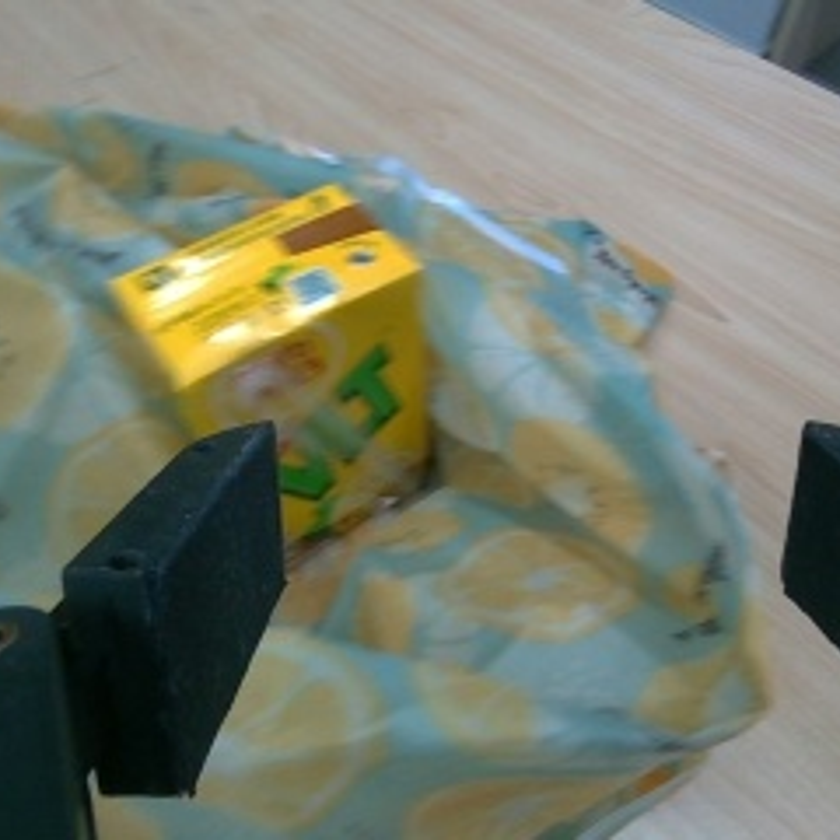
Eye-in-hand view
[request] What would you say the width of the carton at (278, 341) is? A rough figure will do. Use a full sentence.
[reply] In reality, the carton at (278, 341) is 63 mm wide.
